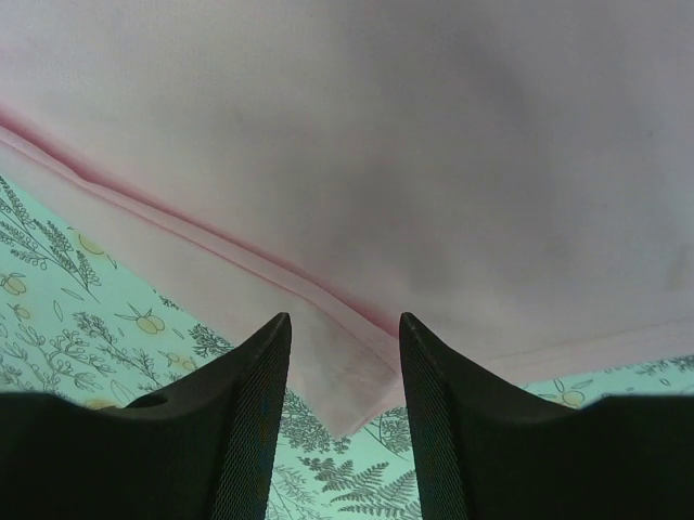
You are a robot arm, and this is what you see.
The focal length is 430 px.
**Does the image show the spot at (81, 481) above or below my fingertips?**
below

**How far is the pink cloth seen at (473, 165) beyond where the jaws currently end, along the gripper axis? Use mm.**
26

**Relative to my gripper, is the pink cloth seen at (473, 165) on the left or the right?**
right

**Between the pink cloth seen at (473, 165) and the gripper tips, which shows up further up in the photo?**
the pink cloth seen at (473, 165)

